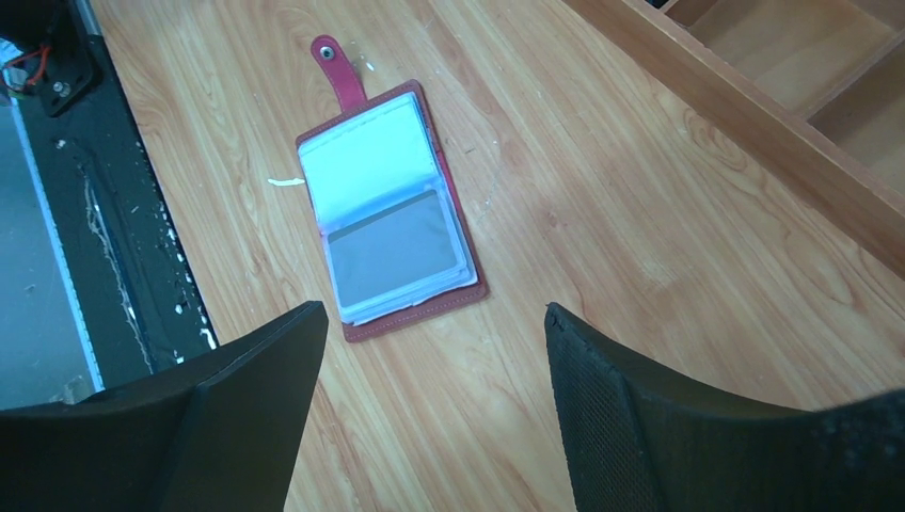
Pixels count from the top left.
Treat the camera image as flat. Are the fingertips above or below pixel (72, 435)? Above.
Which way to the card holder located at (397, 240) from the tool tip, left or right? Left.
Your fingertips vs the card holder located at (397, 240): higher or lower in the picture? Lower.
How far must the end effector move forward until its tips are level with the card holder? About 4.6 inches.
